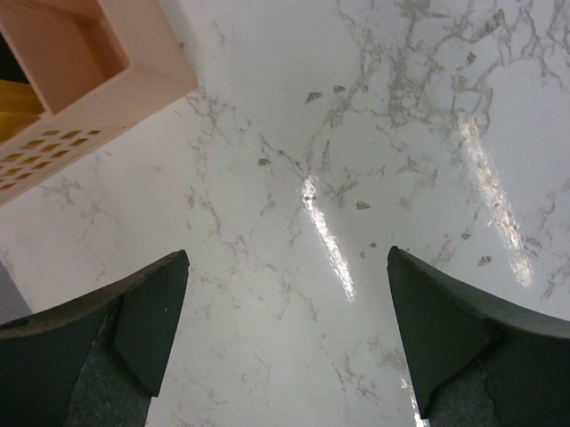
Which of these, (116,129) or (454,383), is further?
(116,129)

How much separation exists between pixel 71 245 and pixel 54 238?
0.72 inches

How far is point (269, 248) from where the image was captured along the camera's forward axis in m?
0.298

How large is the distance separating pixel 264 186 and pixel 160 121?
102mm

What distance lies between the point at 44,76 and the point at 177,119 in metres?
0.095

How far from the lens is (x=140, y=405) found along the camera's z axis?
0.102 metres

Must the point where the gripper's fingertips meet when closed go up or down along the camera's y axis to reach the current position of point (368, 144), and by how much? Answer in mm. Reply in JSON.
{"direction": "up", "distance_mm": 72}

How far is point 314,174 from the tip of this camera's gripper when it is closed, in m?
0.139

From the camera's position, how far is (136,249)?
318 millimetres

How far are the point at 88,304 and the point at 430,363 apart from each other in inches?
3.83

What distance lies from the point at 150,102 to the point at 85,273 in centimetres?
18.6

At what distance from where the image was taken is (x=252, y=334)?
0.320m

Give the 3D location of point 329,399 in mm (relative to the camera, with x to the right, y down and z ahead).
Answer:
(36, 173, 323)

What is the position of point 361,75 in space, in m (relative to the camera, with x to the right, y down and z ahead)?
(0.052, -0.102, 0.254)

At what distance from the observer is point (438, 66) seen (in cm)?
24.5

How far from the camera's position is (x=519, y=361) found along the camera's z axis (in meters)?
0.063

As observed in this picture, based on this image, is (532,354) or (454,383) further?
(454,383)

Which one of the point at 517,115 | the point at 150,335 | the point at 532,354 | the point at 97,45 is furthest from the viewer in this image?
the point at 97,45

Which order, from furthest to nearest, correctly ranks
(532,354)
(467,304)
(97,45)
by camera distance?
(97,45) → (467,304) → (532,354)

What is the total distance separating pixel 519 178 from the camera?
25.3 centimetres

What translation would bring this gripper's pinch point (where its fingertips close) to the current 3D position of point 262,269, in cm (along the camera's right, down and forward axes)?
(-2.2, 2.9, 15.4)

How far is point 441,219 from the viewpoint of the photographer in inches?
10.59

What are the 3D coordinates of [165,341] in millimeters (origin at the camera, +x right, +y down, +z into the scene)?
(-44, 44, 122)

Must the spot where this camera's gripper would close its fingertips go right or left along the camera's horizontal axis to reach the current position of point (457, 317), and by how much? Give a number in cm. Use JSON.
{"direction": "right", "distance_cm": 4.4}

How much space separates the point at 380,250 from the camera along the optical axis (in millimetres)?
282

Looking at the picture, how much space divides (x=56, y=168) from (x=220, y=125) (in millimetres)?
155

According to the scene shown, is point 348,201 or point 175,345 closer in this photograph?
point 348,201
